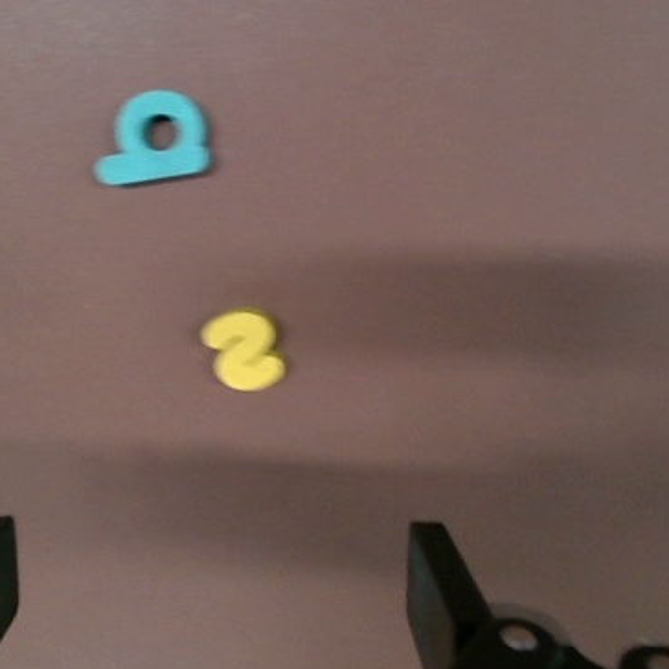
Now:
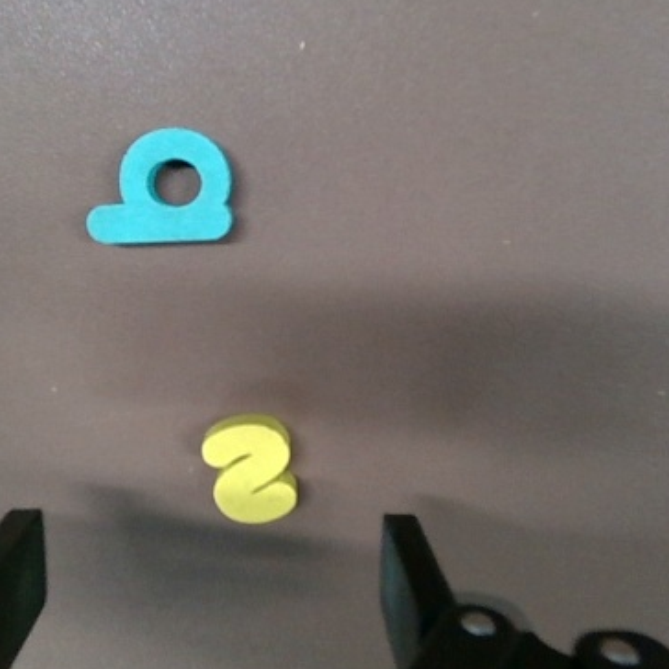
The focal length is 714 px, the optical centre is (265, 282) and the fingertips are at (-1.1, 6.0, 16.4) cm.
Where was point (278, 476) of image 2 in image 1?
[268, 352]
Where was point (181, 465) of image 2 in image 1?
[184, 351]
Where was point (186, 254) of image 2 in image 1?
[174, 187]
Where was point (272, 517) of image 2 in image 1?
[267, 384]
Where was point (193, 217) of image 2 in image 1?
[178, 158]
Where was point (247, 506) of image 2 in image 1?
[243, 376]
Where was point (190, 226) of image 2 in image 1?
[176, 165]
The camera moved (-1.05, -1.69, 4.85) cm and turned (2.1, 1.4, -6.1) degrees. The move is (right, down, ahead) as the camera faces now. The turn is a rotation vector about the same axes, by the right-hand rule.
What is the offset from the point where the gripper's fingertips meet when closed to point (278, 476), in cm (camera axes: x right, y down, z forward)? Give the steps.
Same point in image 1: (268, 352)
Lens distortion: small
Corrected for the turn = (268, 352) rotated by (-2.1, -1.4, 6.1) degrees = (242, 377)
Shift in y = 377 - 476 = -99 px
Pixels from centre = 377 - 282 = 95 px
Depth = (focal length * move down - pixels from centre * move ahead) / shift = (714 * (-1.69) - 95 * 4.85) / (-99) = (-1206.66 - 460.75) / (-99) = -1667.41 / (-99) = 16.8 cm
Right of the camera = (x - centre x) * depth / focal length = (278 - 265) * 16.8 / 714 = 0.3 cm
Down from the camera = (y - centre y) * depth / focal length = (476 - 282) * 16.8 / 714 = 4.6 cm
Offset = (right, down, depth) - fingertips = (0.3, 4.6, 16.8) - (-1.1, 6.0, 16.4) = (1.4, -1.4, 0.4) cm
Is that point where the fingertips would close? maybe
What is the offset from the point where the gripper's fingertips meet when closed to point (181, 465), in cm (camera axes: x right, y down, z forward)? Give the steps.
Same point in image 1: (184, 351)
Lens distortion: small
Corrected for the turn = (184, 351) rotated by (-2.1, -1.4, 6.1) degrees = (158, 368)
Shift in y = 368 - 465 = -97 px
Pixels from centre = 368 - 282 = 86 px
Depth = (focal length * move down - pixels from centre * move ahead) / shift = (714 * (-1.69) - 86 * 4.85) / (-97) = (-1206.66 - 417.1) / (-97) = -1623.76 / (-97) = 16.7 cm
Right of the camera = (x - centre x) * depth / focal length = (181 - 265) * 16.7 / 714 = -2.0 cm
Down from the camera = (y - centre y) * depth / focal length = (465 - 282) * 16.7 / 714 = 4.3 cm
Offset = (right, down, depth) - fingertips = (-2.0, 4.3, 16.7) - (-1.1, 6.0, 16.4) = (-0.9, -1.7, 0.3) cm
Is that point where the fingertips would close? maybe
